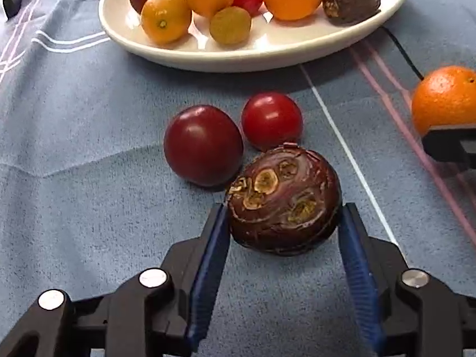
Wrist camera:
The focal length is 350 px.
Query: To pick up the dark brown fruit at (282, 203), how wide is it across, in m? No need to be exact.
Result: ~0.04 metres
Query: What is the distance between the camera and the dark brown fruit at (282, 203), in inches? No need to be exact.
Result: ~4 inches
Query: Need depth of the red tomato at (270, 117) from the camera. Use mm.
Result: ~167 millimetres
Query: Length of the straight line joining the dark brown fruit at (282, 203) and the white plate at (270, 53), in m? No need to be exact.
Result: ~0.10 metres
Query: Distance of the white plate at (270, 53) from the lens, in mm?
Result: ~181 millimetres
